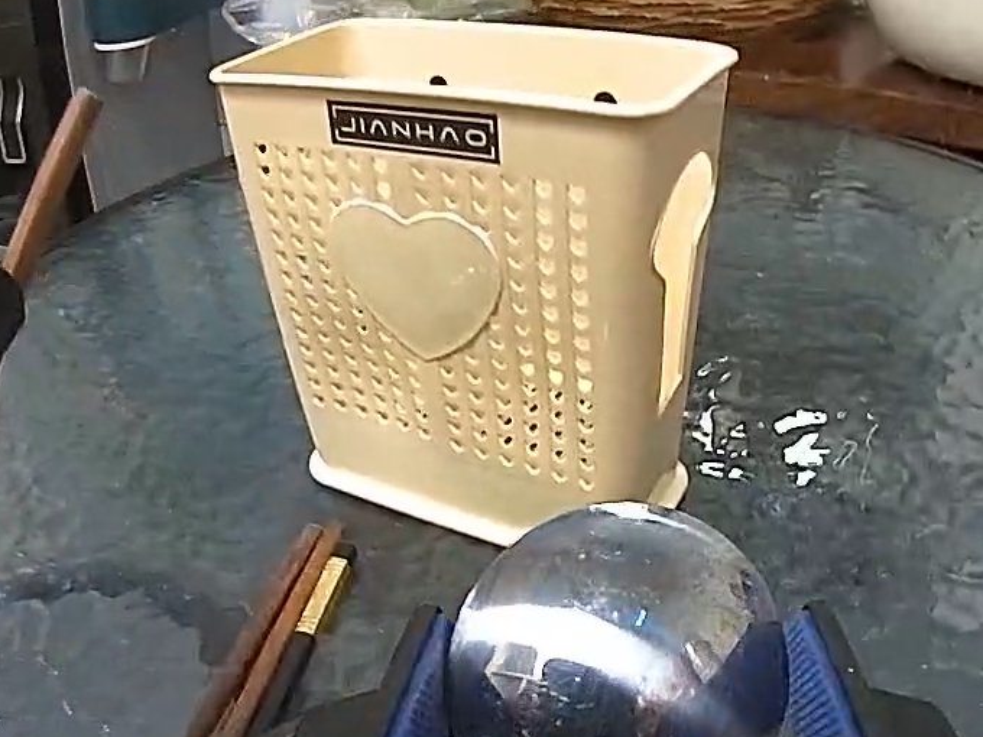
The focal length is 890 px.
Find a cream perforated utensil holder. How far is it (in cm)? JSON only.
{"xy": [477, 207], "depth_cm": 22.1}
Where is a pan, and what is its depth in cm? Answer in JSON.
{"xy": [976, 12], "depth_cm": 69.6}
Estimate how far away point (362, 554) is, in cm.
29.3
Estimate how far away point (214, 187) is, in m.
0.56
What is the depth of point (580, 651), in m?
0.11
